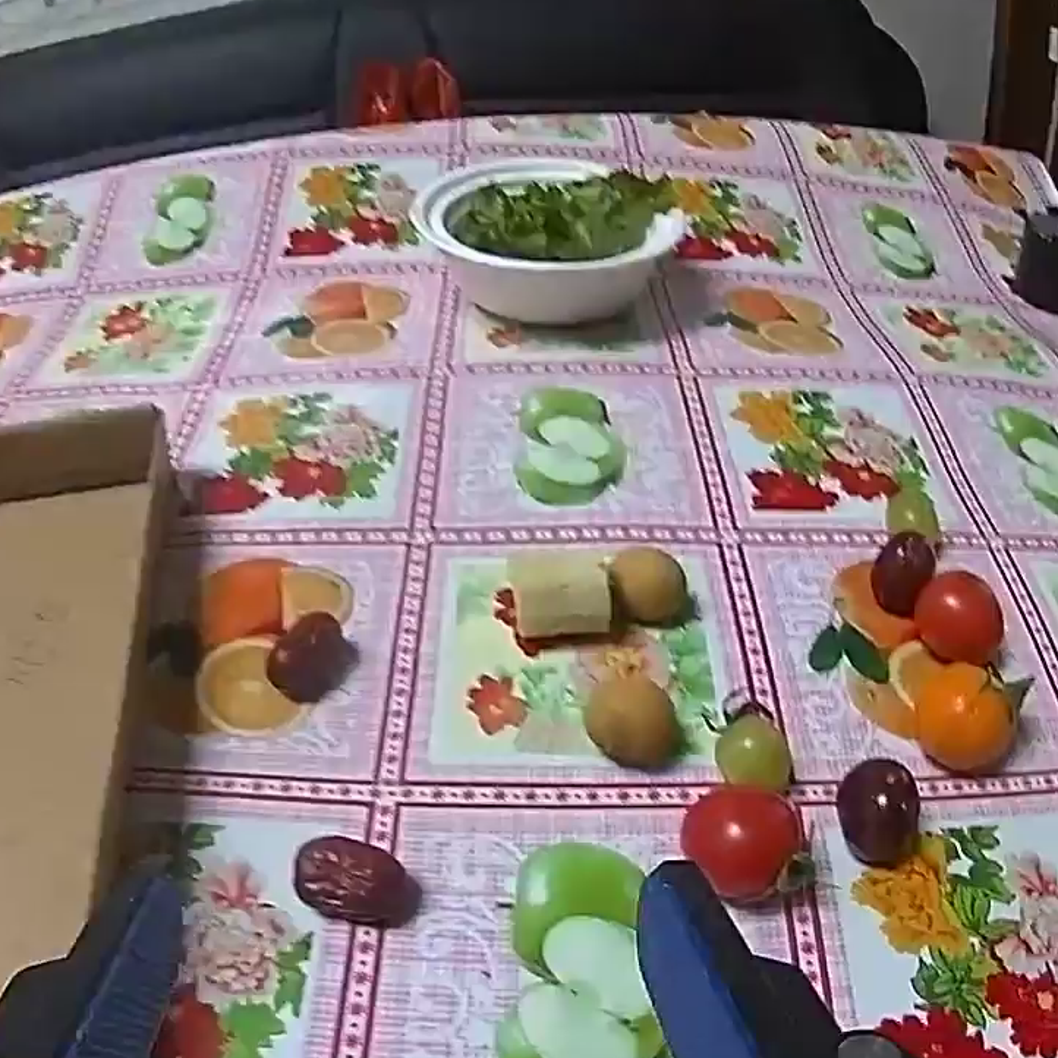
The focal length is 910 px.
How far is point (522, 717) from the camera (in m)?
0.292
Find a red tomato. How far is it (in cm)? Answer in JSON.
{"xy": [740, 835], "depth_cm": 22.4}
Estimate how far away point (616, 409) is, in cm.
40.3
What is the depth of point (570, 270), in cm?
40.8
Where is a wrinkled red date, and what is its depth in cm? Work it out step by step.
Position in the image: (358, 882)
Endpoints: (293, 866), (416, 895)
Size in pixels = √((416 − 293)² + (895 − 866)²) = 126 px
Physical size ≈ 3.6 cm
Depth = focal length × physical size ÷ size in pixels = 910 × 3.6 ÷ 126 = 26.0 cm
